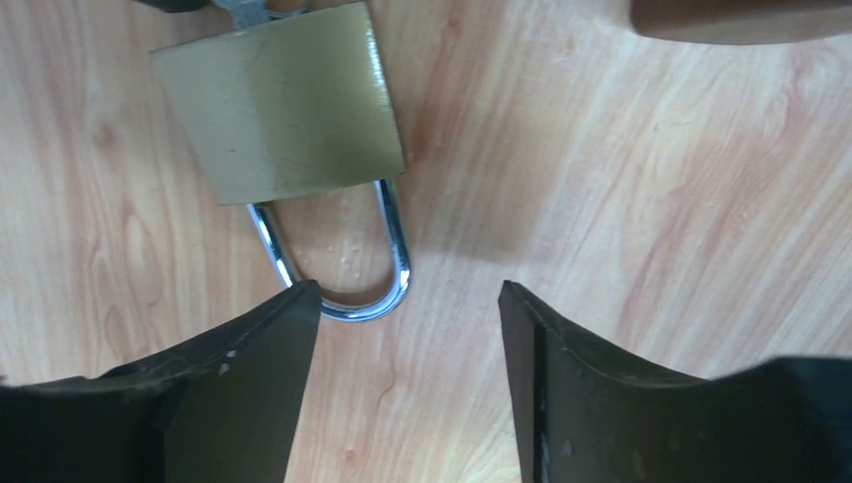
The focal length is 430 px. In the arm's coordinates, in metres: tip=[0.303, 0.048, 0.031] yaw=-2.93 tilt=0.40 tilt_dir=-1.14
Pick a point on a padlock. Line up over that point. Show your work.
Padlock: pixel (276, 86)
Spot straight below the gripper: (410, 263)
Offset right in the image ~ -0.035 m
Offset up in the image ~ 0.067 m
Image right, in the arm's axes = (cos(yaw), sin(yaw)) = (cos(-2.93), sin(-2.93)) = (-0.978, -0.210)
Image up, in the arm's axes = (-sin(yaw), cos(yaw)) = (0.210, -0.978)
Move = offset right * image right + offset up * image up = -0.035 * (-0.978, -0.210) + 0.067 * (0.210, -0.978) = (0.048, -0.058) m
Goal = tip + move = (0.303, 0.048) + (0.048, -0.058) = (0.351, -0.010) m
Distance to move = sqrt(0.048**2 + (-0.058)**2) = 0.075 m
Lined up already (within 0.02 m)? 0.075 >= 0.02, so no
